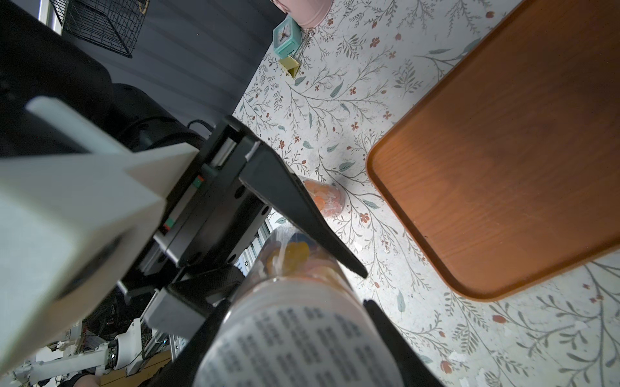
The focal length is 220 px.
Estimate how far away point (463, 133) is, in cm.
26.5
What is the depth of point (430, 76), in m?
0.30
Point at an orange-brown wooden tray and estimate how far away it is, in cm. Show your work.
Location: (494, 171)
Edges: (493, 30), (493, 300)
Size in the image = 300 − 30 = 270 px
Actual size ≈ 28.4 cm
Distance = focal length × actual size / size in the image = 220 × 28.4 / 270 = 23.1 cm
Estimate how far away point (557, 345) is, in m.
0.20
